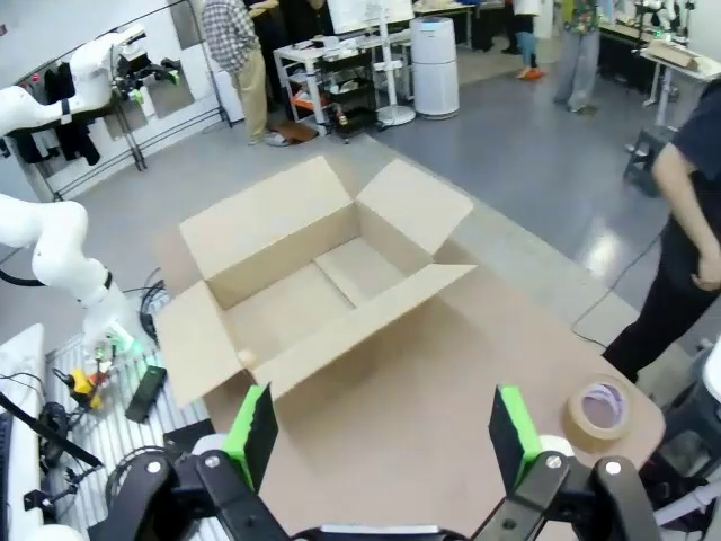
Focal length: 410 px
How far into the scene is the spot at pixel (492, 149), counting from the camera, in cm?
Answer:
278.7 centimetres
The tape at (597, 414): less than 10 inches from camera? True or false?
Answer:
False
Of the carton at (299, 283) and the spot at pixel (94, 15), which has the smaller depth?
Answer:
The carton at (299, 283)
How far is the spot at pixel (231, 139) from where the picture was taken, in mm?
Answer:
3576 millimetres
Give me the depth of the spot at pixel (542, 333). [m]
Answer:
0.654 metres
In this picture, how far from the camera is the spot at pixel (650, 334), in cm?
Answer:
99.1 centimetres
